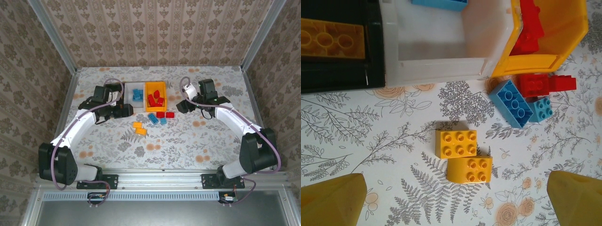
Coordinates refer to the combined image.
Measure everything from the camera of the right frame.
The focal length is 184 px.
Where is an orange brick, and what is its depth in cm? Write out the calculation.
Pixel: (331, 44)
Endpoints: (332, 57), (334, 22)
Span in pixels = √((334 − 332)² + (57 − 22)²) = 35 px
Physical span ≈ 3.2 cm
Depth = focal length × physical span / span in pixels = 184 × 3.2 / 35 = 16.8 cm
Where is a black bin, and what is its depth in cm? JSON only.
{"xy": [372, 56], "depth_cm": 14.6}
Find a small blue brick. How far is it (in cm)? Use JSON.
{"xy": [540, 108], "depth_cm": 26.9}
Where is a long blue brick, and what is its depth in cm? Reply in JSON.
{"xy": [511, 103], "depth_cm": 24.6}
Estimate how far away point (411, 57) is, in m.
0.211
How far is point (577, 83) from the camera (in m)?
0.338
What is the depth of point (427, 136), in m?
0.222
